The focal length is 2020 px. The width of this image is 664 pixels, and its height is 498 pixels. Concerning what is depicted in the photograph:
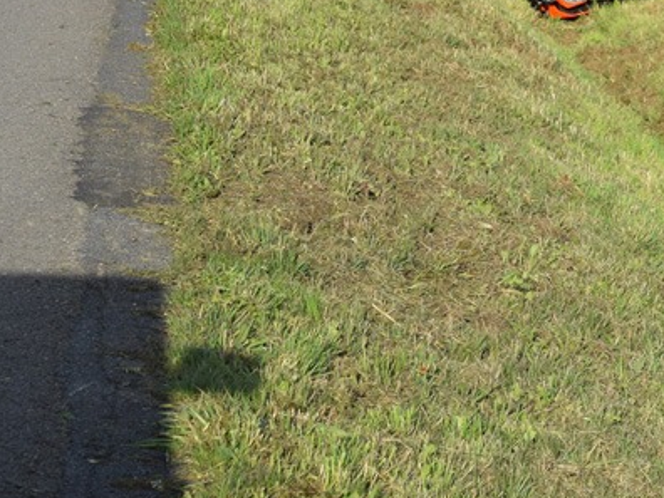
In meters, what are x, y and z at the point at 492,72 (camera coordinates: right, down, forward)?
(0.95, -1.05, 12.05)

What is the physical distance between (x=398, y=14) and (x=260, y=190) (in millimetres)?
5344

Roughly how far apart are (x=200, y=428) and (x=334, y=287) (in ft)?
5.69

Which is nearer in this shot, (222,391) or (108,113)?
(222,391)

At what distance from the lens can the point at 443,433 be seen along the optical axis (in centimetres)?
547

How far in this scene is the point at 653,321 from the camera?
25.6ft

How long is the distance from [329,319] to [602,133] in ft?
20.5

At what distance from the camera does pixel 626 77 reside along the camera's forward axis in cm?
1671

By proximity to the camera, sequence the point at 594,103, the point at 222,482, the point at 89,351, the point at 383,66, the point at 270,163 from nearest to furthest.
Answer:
1. the point at 222,482
2. the point at 89,351
3. the point at 270,163
4. the point at 383,66
5. the point at 594,103

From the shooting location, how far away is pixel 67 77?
944 cm

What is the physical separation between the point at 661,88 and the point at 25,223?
9917 mm

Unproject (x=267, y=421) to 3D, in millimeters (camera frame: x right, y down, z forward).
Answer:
(-167, 445, 5213)

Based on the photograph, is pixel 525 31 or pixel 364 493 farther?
pixel 525 31

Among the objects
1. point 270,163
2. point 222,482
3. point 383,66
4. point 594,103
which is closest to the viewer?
point 222,482

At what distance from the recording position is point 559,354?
6.75 metres

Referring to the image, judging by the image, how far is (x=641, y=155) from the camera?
12.4 meters

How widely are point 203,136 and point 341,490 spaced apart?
364cm

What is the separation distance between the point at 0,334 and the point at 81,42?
15.0ft

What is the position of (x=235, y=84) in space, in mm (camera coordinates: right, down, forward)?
(-442, -753, 9225)

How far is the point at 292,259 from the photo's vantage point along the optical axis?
6841 millimetres

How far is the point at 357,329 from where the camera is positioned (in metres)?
6.21

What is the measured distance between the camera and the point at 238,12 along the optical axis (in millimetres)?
10932

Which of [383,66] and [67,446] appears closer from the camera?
[67,446]
